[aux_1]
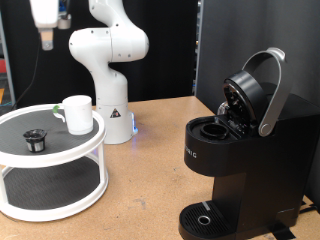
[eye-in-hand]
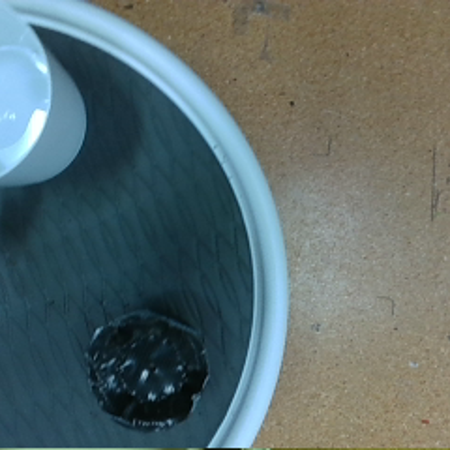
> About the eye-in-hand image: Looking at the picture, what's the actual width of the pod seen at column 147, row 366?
about 5.1 centimetres
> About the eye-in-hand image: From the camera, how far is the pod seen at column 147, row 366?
about 24.8 centimetres
